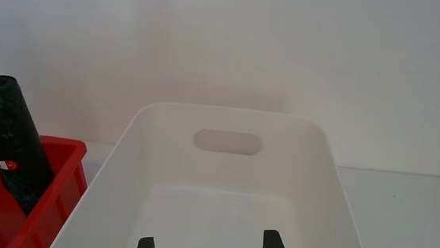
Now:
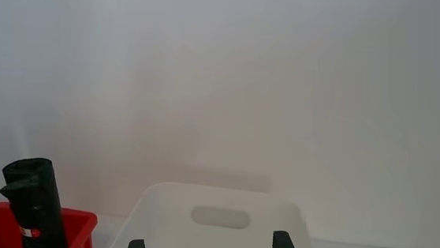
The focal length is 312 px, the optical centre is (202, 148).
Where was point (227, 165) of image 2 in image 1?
[236, 81]
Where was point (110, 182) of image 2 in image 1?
[103, 106]
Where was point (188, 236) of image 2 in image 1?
[192, 164]
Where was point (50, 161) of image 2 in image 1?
[14, 79]
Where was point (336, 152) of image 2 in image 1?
[370, 61]
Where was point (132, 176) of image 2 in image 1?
[126, 98]
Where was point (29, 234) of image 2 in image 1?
[5, 166]
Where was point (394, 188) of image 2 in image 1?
[437, 105]
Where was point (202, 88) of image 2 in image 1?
out of view
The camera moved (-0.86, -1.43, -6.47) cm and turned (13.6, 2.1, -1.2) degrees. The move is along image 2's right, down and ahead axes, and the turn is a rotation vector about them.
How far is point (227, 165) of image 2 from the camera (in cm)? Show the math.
In image 1: (236, 81)
Lens distortion: small
Corrected for the turn = (236, 81) rotated by (-13.6, -2.1, 1.2) degrees = (224, 157)
Disparity in y = 157 - 165 = -8 px, too small to triangulate
Depth: about 46.5 cm
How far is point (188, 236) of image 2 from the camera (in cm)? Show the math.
In image 1: (192, 164)
Lens distortion: small
Corrected for the turn = (192, 164) rotated by (-13.6, -2.1, 1.2) degrees = (179, 240)
Disparity in x = 179 - 188 = -9 px, too small to triangulate
Depth: about 42.8 cm
